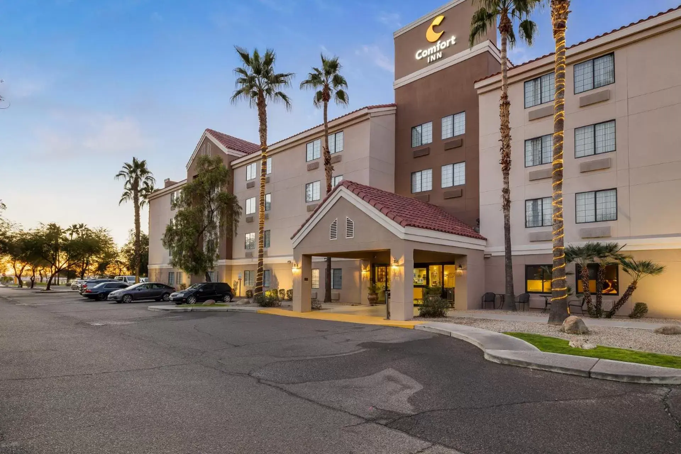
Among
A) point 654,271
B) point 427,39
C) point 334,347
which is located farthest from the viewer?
point 427,39

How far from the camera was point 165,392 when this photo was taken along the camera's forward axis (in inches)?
286

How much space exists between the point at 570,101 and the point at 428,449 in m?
20.3

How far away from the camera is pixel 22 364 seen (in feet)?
31.0

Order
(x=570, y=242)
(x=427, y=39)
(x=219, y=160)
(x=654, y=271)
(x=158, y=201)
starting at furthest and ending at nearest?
1. (x=158, y=201)
2. (x=219, y=160)
3. (x=427, y=39)
4. (x=570, y=242)
5. (x=654, y=271)

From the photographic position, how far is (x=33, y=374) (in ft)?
28.1

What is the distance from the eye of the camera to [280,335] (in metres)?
13.9

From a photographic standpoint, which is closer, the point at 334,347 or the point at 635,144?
the point at 334,347

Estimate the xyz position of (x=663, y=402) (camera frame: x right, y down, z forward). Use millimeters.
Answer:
(4825, 2623, 6574)

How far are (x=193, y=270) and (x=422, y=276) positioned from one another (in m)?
18.9

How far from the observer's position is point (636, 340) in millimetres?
11875

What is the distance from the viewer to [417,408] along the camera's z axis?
6.46m

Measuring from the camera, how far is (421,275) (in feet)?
83.1

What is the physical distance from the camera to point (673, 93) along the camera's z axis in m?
17.7

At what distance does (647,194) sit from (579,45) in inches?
295

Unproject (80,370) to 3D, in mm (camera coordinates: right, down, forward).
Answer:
(-5241, 2890, 8875)

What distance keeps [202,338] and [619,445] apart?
1114 cm

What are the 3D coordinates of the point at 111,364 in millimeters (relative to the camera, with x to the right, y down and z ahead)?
(-4945, 2964, 9500)

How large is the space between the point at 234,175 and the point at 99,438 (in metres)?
34.2

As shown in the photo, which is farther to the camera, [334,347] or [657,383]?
[334,347]

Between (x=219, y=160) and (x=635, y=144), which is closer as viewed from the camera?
(x=635, y=144)

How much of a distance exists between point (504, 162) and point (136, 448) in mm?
19756

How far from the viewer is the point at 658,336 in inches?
487
